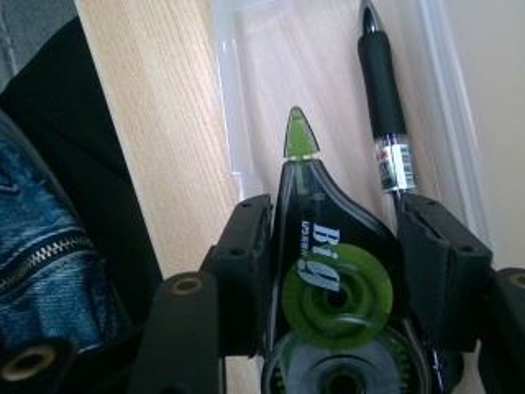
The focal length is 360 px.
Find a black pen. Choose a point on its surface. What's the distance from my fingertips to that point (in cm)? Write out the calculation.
Where the fingertips would meet: at (334, 224), depth ≈ 11.2 cm
Black pen: at (388, 122), depth ≈ 12.3 cm
Forward = object depth - fingertip depth = 12.3 - 11.2 = 1.1 cm
Right of the fingertips ≈ 2.0 cm
Down from the fingertips ≈ -3.4 cm
Total distance = sqrt(forward^2 + right^2 + down^2) = sqrt(1.1^2 + 2.0^2 + (-3.4)^2) = 4.1 cm
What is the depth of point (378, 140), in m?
0.12
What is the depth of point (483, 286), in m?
0.07
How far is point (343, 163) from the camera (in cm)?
13.2
